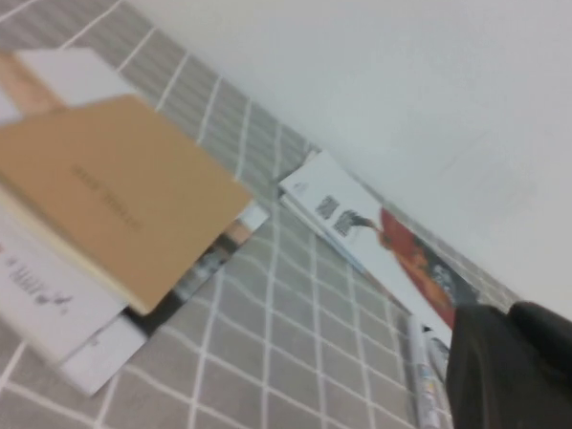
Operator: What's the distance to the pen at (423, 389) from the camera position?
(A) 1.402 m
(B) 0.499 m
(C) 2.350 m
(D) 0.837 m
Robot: B
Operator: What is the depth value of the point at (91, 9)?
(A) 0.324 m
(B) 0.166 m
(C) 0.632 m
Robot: C
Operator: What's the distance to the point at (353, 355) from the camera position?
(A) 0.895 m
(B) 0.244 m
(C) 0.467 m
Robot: C
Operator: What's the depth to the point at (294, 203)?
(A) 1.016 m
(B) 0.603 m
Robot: B
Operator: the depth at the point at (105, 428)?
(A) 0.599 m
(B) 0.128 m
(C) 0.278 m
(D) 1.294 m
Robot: C
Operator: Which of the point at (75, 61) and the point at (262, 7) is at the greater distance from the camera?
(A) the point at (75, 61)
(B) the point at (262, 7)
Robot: B
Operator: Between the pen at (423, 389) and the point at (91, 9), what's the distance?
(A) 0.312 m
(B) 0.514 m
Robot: B
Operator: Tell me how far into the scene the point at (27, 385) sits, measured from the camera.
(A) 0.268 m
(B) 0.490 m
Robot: A
